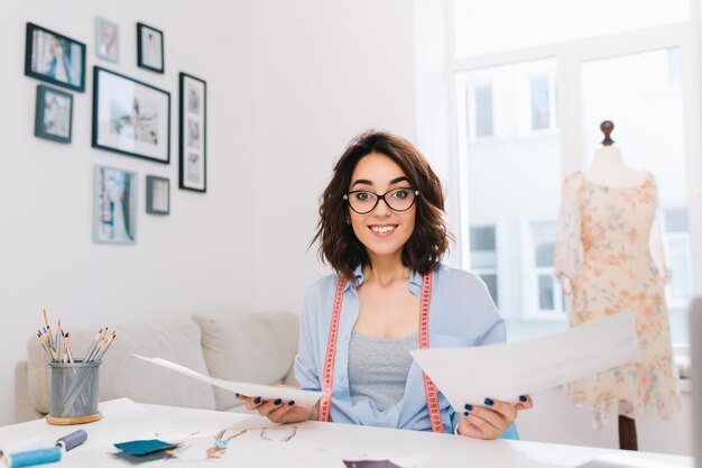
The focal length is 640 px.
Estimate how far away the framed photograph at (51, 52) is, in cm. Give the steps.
Endpoints: (27, 23), (83, 92)
Real span ≈ 33.7 cm
Apparent span = √((83 − 27)² + (92 − 23)²) = 89 px
Depth = focal length × real span ÷ apparent span = 640 × 33.7 ÷ 89 = 242.3 cm
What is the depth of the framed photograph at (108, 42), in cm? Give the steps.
Endpoints: (106, 19), (107, 61)
Real span ≈ 17.6 cm
Apparent span = √((107 − 106)² + (61 − 19)²) = 42 px
Depth = focal length × real span ÷ apparent span = 640 × 17.6 ÷ 42 = 268.2 cm
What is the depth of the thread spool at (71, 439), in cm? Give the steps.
Endpoints: (56, 446), (87, 432)
Real span ≈ 5.5 cm
Apparent span = √((87 − 56)² + (446 − 432)²) = 34 px
Depth = focal length × real span ÷ apparent span = 640 × 5.5 ÷ 34 = 103.5 cm
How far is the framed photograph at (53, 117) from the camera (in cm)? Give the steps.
Endpoints: (54, 88), (52, 141)
Real span ≈ 19.9 cm
Apparent span = √((54 − 52)² + (141 − 88)²) = 53 px
Depth = focal length × real span ÷ apparent span = 640 × 19.9 ÷ 53 = 240.3 cm
